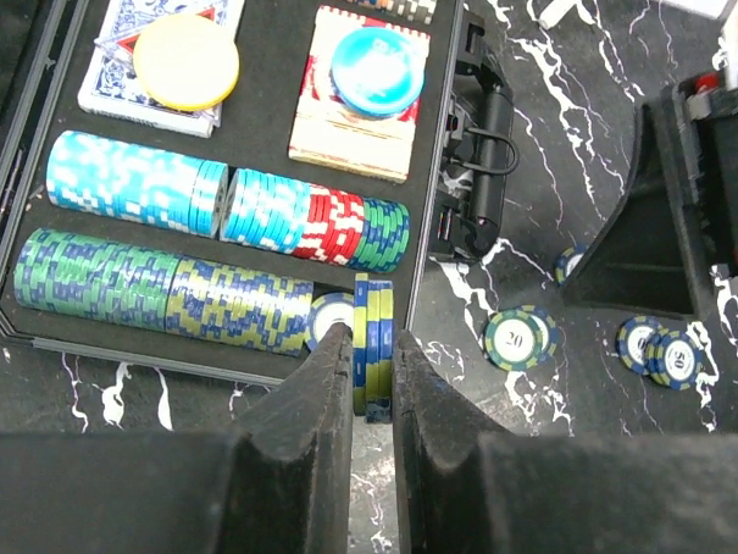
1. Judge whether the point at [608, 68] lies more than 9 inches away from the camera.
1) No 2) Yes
2
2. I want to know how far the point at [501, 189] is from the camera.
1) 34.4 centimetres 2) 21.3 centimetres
1
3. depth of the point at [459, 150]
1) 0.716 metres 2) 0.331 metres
2
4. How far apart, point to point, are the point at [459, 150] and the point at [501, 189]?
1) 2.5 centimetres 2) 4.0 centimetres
2
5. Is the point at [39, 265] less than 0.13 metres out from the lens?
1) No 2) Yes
1
